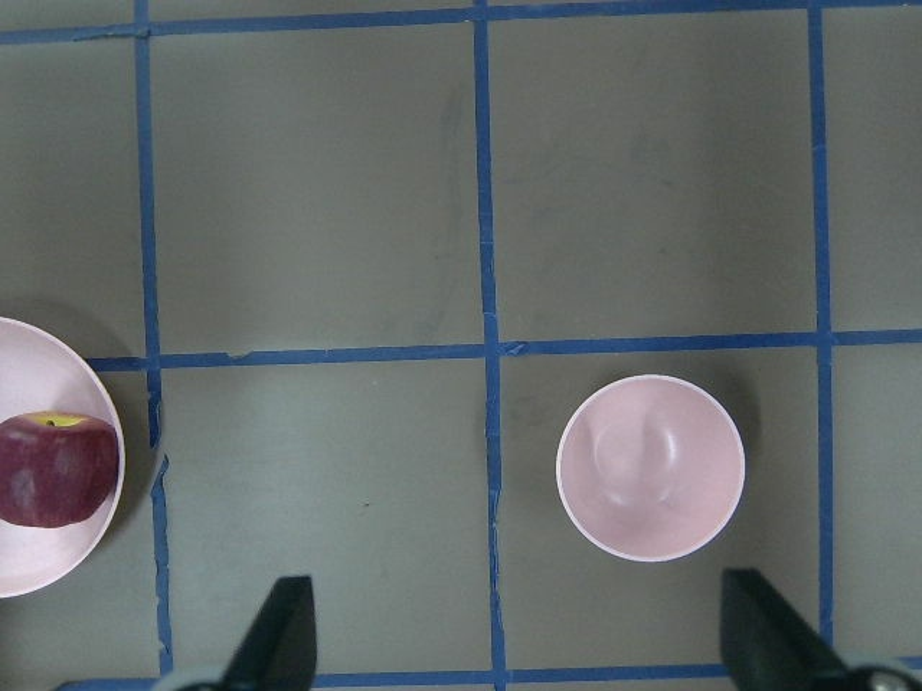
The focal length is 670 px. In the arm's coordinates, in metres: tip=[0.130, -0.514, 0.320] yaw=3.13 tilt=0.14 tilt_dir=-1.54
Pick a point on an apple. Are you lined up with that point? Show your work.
Apple: at (59, 457)
Spot straight below the gripper: (488, 443)
Gap right in the picture ≈ -0.263 m
Gap up in the picture ≈ 0.004 m
Picture right, in the arm's axes = (cos(yaw), sin(yaw)) = (cos(3.13), sin(3.13)) = (-1.000, 0.012)
Picture up, in the arm's axes = (-sin(yaw), cos(yaw)) = (-0.012, -1.000)
Move = gap right × picture right + gap up × picture up = -0.263 × (-1.000, 0.012) + 0.004 × (-0.012, -1.000) = (0.263, -0.007) m
New position = tip + move = (0.130, -0.514) + (0.263, -0.007) = (0.393, -0.521) m
Length of the move = √(0.263² + (-0.007)²) = 0.263 m
Lined up (within 0.02 m)? 0.263 ≥ 0.02, so no
